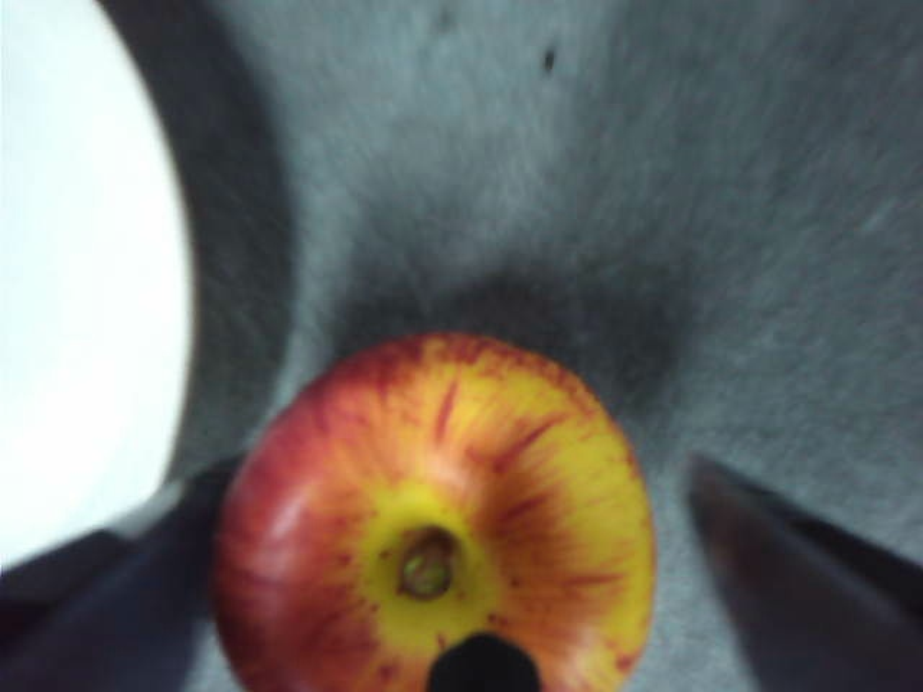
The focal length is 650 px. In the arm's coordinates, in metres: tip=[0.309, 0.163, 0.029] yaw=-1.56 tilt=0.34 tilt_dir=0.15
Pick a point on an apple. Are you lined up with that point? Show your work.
Apple: pixel (443, 493)
Spot straight below the gripper: (472, 469)
Error right in the image ≈ -0.002 m
Error up in the image ≈ 0.007 m (as if seen from straight overhead; perspective puts the point's pixel below the landing spot)
Image right, in the arm's axes = (cos(yaw), sin(yaw)) = (cos(-1.56), sin(-1.56)) = (0.011, -1.000)
Image up, in the arm's axes = (-sin(yaw), cos(yaw)) = (1.000, 0.011)
Move = error right × image right + error up × image up = -0.002 × (0.011, -1.000) + 0.007 × (1.000, 0.011) = (0.007, 0.002) m
Goal = tip + move = (0.309, 0.163) + (0.007, 0.002) = (0.316, 0.165) m
Distance to move = √(0.007² + 0.002²) = 0.007 m
Lined up (within 0.02 m)? 0.007 < 0.02, so yes
